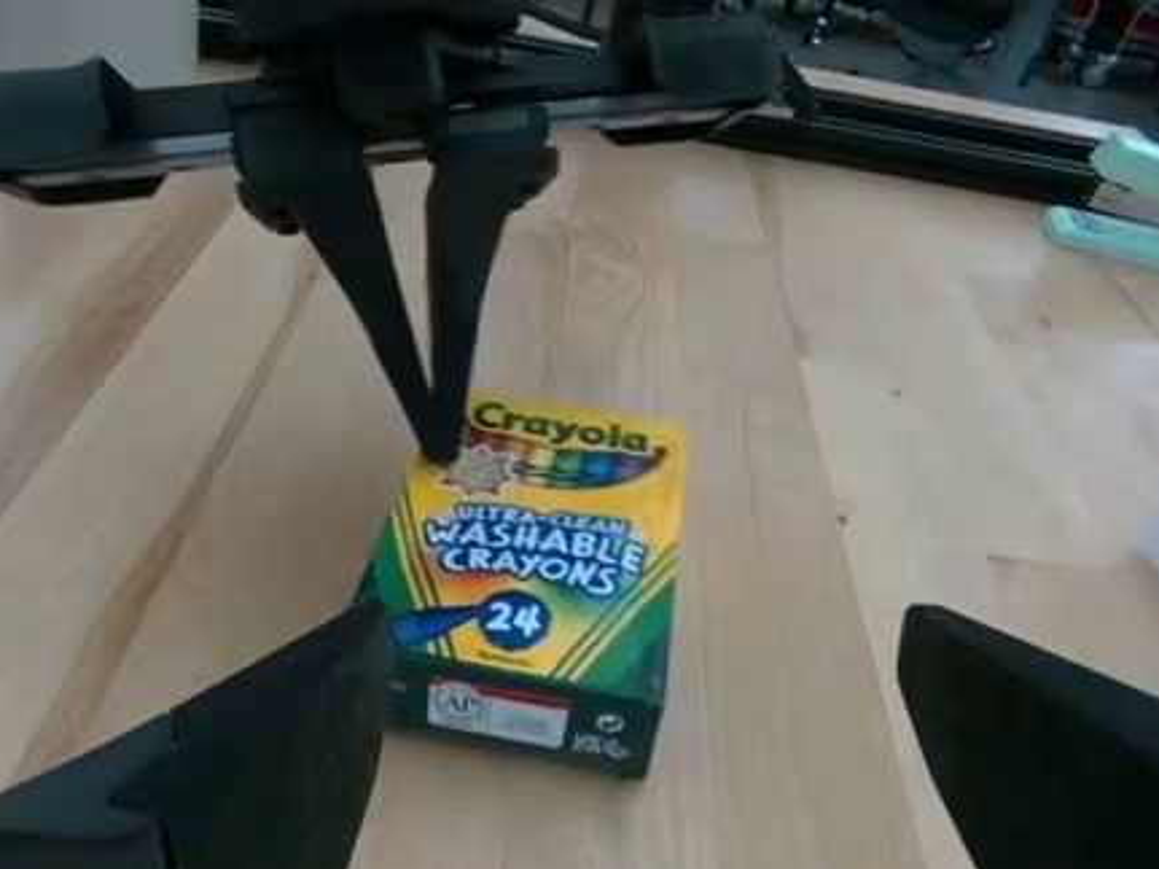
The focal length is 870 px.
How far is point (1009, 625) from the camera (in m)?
0.248
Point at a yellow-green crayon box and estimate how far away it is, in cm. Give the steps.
Location: (523, 560)
Endpoints: (376, 553), (670, 603)
Span in pixels = √((670 − 376)² + (603 − 553)²) = 298 px
Real span ≈ 6.8 cm
Depth = focal length × real span ÷ span in pixels = 870 × 6.8 ÷ 298 = 19.9 cm
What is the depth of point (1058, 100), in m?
3.298
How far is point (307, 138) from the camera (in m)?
0.188
